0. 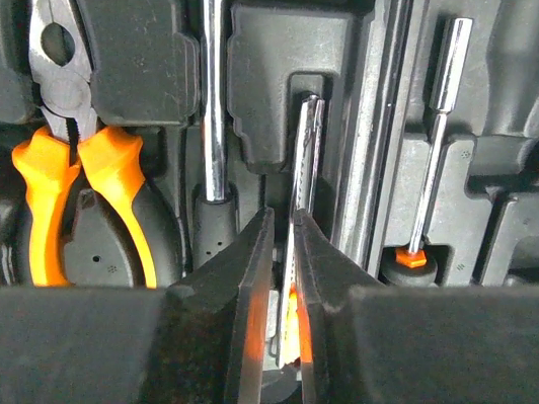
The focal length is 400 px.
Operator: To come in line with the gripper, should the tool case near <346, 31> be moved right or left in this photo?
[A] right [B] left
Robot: B
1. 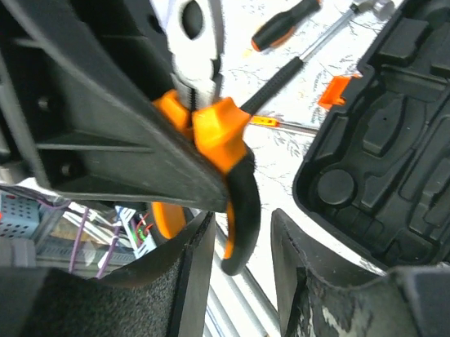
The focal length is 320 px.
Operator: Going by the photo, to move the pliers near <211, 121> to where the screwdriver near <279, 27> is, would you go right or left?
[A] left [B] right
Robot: B
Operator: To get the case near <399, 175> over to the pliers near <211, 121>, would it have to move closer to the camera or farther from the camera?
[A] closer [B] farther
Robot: A
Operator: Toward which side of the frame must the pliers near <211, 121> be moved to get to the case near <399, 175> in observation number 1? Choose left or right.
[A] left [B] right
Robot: B
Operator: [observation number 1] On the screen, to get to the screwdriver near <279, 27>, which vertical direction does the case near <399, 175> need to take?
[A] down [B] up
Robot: B
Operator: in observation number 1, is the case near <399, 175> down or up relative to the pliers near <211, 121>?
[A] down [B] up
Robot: A
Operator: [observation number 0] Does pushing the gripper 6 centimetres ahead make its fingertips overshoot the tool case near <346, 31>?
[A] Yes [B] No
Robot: A
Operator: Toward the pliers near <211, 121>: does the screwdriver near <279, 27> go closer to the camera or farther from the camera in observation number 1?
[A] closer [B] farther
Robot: A
